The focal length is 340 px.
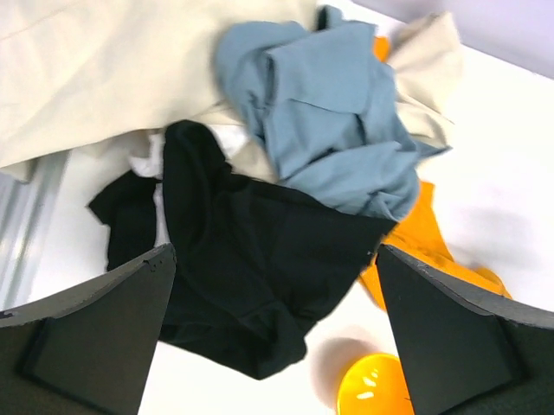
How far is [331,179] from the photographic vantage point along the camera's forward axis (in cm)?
36.6

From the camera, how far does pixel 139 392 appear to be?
11.4cm

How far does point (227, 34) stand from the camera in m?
0.28

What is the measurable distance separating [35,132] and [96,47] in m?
0.10

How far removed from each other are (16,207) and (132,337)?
38.6 cm

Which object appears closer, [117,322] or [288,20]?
[117,322]

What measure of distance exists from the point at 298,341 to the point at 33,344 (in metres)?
0.33

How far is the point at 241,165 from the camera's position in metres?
0.35

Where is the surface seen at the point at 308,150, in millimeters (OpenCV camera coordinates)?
(32, -64, 345)

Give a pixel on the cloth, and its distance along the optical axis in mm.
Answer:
[421,246], 502 mm

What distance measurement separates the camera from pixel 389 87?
39.3 cm

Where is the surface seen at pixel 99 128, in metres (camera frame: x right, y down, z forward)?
(-0.159, -0.078, 0.308)

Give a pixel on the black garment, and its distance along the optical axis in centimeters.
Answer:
[260,259], 33.5 centimeters

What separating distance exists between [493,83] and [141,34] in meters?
0.59

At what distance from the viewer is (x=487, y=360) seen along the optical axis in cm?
7.1

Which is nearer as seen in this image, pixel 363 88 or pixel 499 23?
pixel 363 88

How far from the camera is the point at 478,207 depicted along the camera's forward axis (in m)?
0.56

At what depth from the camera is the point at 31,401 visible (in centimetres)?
6.9
